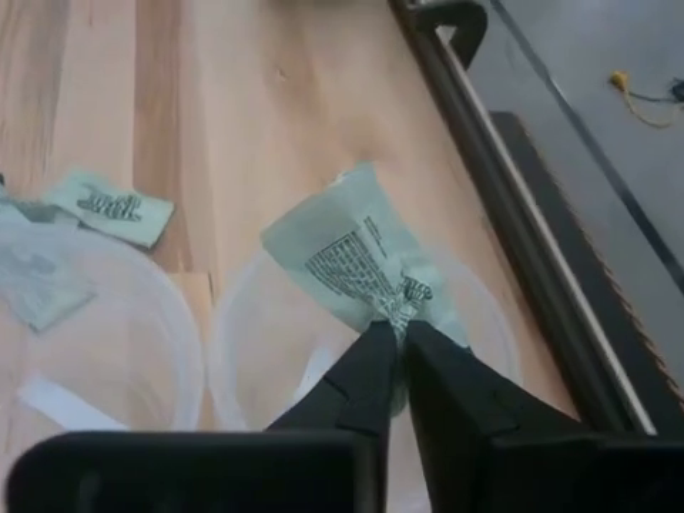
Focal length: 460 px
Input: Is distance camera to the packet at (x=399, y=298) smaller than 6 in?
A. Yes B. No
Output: A
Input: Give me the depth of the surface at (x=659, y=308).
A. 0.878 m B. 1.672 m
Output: B
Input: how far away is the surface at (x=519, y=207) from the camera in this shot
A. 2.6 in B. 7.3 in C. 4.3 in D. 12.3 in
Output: D
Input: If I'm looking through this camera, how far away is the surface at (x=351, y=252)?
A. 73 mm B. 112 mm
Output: B
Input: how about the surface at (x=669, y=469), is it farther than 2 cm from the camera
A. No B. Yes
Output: B
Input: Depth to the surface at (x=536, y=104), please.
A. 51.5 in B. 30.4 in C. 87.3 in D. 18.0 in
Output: C
